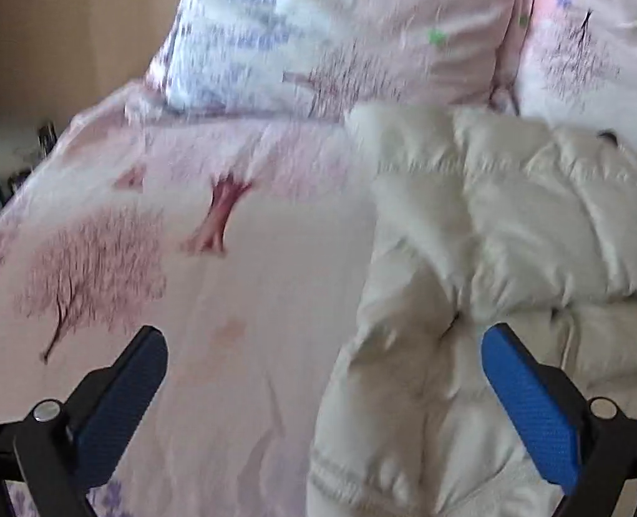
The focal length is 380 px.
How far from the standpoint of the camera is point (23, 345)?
18.1 cm

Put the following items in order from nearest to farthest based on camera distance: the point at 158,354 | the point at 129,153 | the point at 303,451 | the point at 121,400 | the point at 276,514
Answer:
the point at 121,400 → the point at 158,354 → the point at 276,514 → the point at 303,451 → the point at 129,153

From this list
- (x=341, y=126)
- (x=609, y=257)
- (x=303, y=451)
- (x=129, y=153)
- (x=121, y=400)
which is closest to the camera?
(x=121, y=400)

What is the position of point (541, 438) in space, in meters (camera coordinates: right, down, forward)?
(0.050, 0.042, 0.069)

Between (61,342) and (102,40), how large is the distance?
0.529 meters

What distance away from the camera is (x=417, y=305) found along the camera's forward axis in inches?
7.43

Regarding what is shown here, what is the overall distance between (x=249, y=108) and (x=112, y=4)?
1.099ft

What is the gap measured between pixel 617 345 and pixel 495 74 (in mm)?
401

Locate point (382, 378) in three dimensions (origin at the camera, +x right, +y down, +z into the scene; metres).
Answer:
(0.028, 0.054, 0.165)

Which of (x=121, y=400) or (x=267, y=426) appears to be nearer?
(x=121, y=400)

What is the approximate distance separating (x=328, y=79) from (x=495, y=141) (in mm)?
197

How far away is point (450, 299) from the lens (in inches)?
7.68

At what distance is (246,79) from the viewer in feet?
1.221

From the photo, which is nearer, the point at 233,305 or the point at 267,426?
the point at 267,426

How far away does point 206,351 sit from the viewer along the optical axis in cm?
20.4

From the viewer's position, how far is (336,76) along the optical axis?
1.211ft

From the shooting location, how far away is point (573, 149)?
246mm

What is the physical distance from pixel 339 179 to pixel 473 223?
152 mm

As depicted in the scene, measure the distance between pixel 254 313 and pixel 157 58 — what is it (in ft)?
1.222

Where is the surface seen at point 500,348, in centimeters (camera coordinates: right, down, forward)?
(5.0, 2.6, 9.7)

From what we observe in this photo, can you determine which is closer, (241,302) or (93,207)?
(241,302)

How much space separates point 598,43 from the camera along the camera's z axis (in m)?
0.344

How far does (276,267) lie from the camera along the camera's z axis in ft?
0.837
